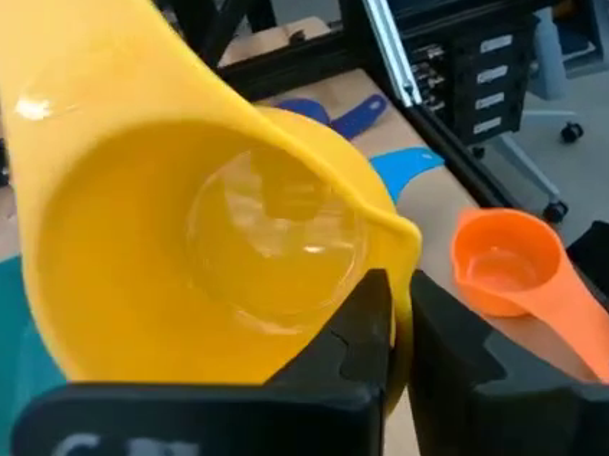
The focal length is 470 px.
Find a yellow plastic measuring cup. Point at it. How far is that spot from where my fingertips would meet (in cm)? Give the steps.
Where the fingertips would meet: at (390, 287), depth ~ 11.0 cm
Yellow plastic measuring cup: at (209, 220), depth ~ 13.4 cm
Ahead = object depth - fingertip depth = 13.4 - 11.0 = 2.4 cm
Right of the fingertips ~ -5.0 cm
Down from the fingertips ~ -1.5 cm
Distance = sqrt(ahead**2 + right**2 + down**2) = sqrt(2.4**2 + (-5.0)**2 + (-1.5)**2) = 5.7 cm
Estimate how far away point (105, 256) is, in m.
0.113
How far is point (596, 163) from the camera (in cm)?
153.4
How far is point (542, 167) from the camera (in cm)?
155.5
